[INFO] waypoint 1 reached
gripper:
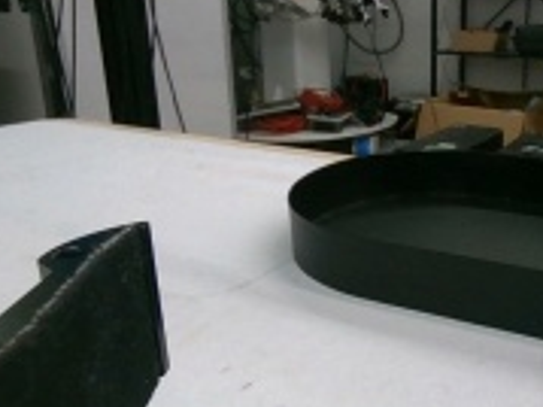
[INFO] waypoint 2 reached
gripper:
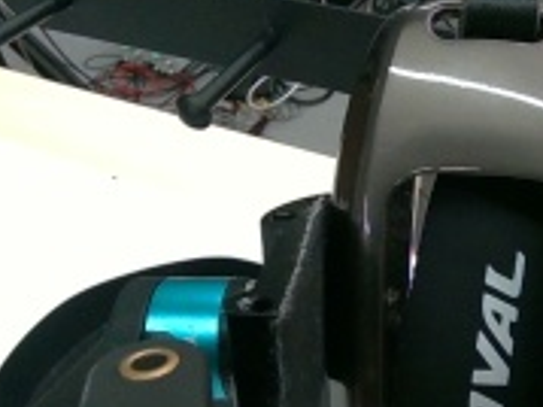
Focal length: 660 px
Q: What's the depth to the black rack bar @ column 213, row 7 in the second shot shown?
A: 19cm
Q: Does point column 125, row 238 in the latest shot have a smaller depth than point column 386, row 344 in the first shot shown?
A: no
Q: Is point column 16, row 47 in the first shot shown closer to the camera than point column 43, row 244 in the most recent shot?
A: no
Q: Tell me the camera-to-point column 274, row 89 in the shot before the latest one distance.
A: 326cm
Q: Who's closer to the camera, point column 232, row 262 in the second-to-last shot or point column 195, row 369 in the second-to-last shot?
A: point column 195, row 369 in the second-to-last shot
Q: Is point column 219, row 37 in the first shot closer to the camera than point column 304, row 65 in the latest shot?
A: no
